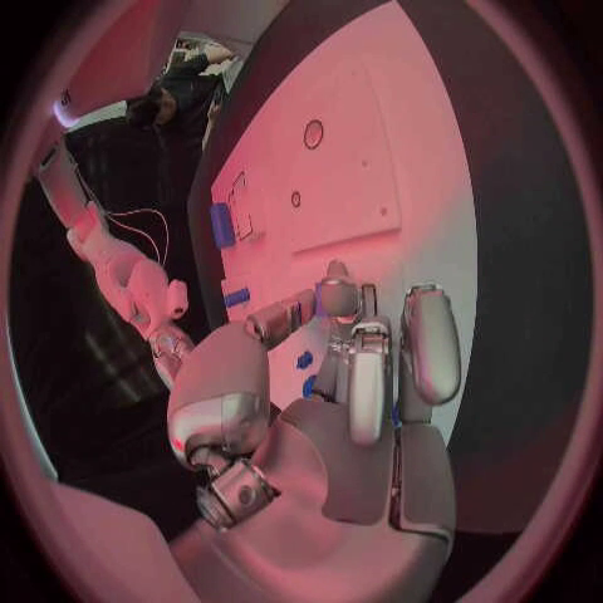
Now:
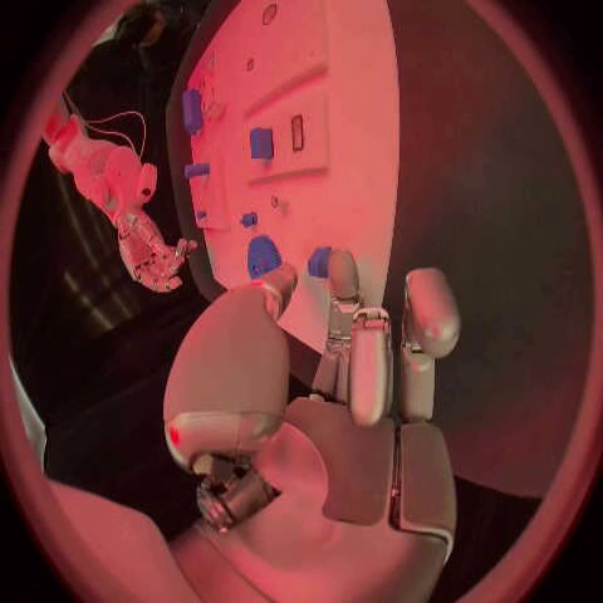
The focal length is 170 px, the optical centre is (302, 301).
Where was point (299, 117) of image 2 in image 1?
[370, 282]
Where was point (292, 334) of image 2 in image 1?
hidden
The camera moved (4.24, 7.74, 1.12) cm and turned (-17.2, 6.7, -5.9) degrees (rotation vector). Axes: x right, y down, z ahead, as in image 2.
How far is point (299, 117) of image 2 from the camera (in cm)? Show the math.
Match in image 1: (370, 282)
Lens distortion: small
Without the rotation = (370, 282) rotated by (17.2, -6.7, 5.9) degrees = (356, 235)
Disparity in y = 235 − 117 = 118 px
Pixels from centre = 235 − 301 = -66 px
Depth = (focal length × move down − pixels from centre × move ahead) / disparity = (170 × 7.74 − (-66) × 1.12) / 118 = (1315.8 − (-73.92)) / 118 = 1389.72 / 118 = 11.8 cm
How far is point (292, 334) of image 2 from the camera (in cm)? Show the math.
Match in image 1: hidden, so can't triangulate
Estimated depth ≈ 24.4 cm
